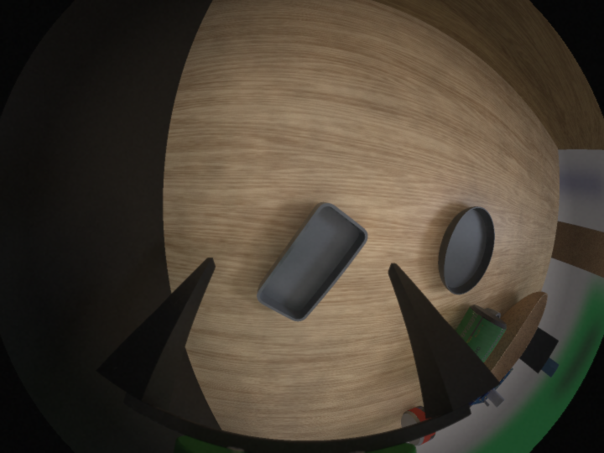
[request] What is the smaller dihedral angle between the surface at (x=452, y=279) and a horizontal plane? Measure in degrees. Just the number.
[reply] 0
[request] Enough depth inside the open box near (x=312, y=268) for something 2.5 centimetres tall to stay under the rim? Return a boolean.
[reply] False
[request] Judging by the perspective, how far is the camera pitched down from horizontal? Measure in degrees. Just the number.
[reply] 79
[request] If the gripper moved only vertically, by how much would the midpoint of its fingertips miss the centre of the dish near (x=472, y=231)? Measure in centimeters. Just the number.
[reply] 18.3
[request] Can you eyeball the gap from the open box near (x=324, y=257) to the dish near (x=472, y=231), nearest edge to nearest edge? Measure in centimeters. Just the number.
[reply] 8.7
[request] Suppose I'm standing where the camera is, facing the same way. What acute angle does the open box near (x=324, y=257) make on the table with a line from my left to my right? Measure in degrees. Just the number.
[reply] 54
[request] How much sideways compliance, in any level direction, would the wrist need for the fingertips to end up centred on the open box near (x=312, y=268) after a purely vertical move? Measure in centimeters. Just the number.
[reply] 1.5
